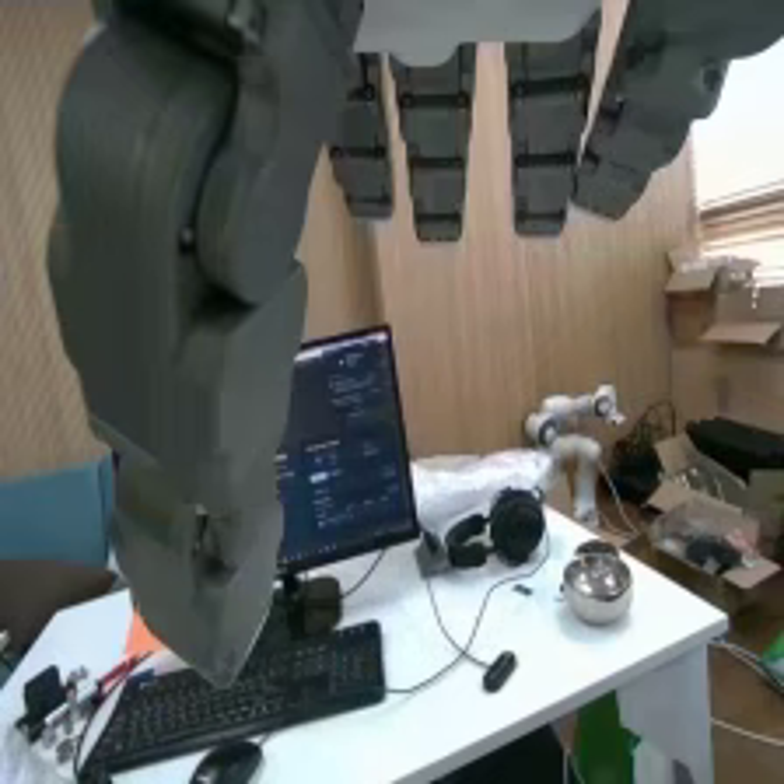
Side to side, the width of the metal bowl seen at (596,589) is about 4.1 in.
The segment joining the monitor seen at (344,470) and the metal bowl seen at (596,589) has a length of 18.6 in.
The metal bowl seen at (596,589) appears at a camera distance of 30.7 in.
